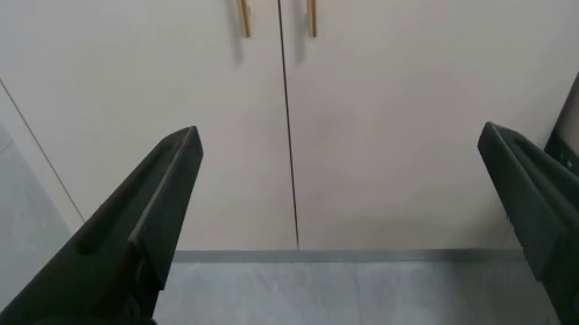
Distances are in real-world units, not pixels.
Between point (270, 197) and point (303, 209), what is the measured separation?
65 millimetres

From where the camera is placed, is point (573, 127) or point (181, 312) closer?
point (573, 127)

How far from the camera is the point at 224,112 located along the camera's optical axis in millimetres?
551

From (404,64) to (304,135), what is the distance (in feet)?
0.584

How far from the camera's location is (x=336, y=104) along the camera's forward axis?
0.536 metres

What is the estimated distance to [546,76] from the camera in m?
0.492

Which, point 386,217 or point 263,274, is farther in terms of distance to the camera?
point 263,274

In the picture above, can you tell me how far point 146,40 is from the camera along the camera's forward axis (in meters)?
0.481

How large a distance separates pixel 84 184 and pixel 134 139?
0.481 ft

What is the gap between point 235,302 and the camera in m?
0.811

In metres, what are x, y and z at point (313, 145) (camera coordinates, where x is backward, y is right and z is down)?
(-0.586, 0.037, -0.028)

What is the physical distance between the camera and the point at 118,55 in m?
0.496

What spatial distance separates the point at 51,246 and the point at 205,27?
0.493 metres

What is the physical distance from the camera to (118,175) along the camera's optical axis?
25.20 inches

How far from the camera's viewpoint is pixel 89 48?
491 mm

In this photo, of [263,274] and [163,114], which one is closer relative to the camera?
[163,114]

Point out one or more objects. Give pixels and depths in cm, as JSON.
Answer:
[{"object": "cupboard doors", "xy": [409, 91], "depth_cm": 51.7}]

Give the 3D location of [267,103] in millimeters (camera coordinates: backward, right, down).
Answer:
(-538, -31, -85)
